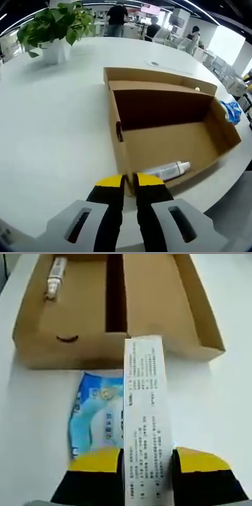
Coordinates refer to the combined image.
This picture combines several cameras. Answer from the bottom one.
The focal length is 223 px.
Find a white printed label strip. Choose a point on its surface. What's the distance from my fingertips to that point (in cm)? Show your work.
Where the fingertips would meet: at (167, 442), depth ≈ 12.8 cm
White printed label strip: at (148, 419), depth ≈ 12.0 cm
Forward = object depth − fingertip depth = 12.0 − 12.8 = -0.8 cm
Right of the fingertips ≈ -1.2 cm
Down from the fingertips ≈ -1.7 cm
Straight-line distance = √(forward² + right² + down²) = √((-0.8)² + (-1.2)² + (-1.7)²) = 2.2 cm
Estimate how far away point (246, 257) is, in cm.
62.3
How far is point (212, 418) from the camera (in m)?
0.321
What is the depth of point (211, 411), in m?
0.327
